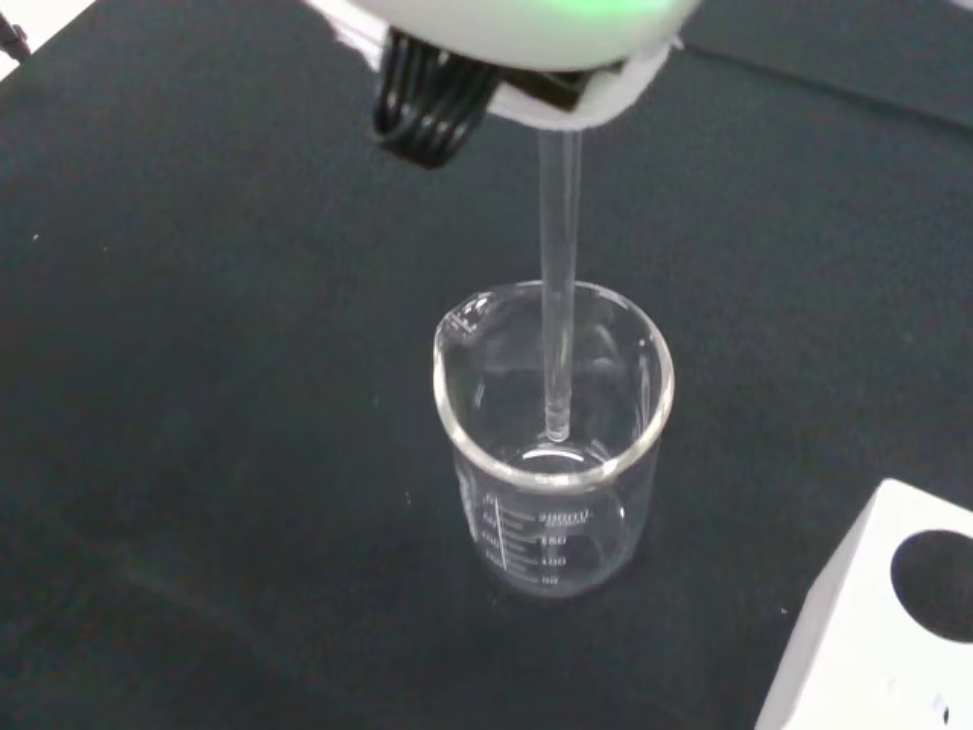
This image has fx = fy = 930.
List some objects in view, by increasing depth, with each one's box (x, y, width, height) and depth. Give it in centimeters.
- white box with holes: [757, 481, 216, 249], 22.8 cm
- clear glass beaker: [433, 281, 242, 317], 26.6 cm

